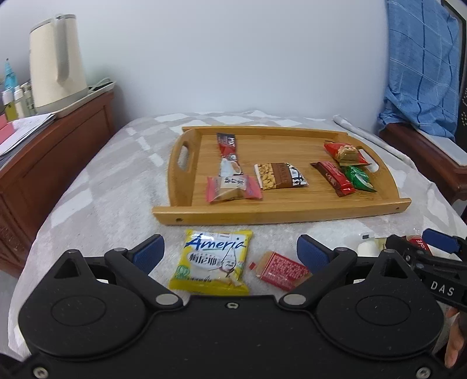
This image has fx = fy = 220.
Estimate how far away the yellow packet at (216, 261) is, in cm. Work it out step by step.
True span ≈ 6.4 cm
Edges: (179, 259), (244, 263)
Span in pixels = √((244 − 179)² + (263 − 259)²) = 65 px
Depth = focal length × true span / span in pixels = 220 × 6.4 / 65 = 21.7 cm
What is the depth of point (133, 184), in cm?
33.0
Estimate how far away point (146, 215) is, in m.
0.275
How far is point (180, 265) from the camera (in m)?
0.198
